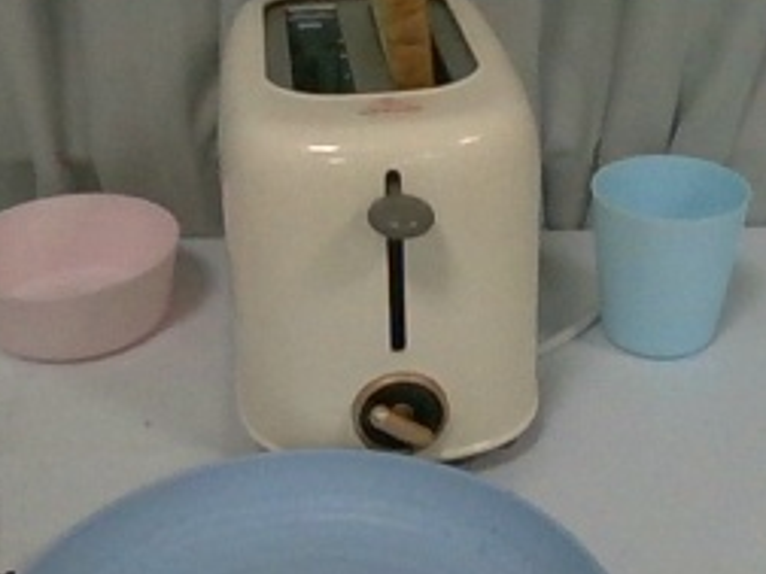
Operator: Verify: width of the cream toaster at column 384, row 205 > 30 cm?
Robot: Nope.
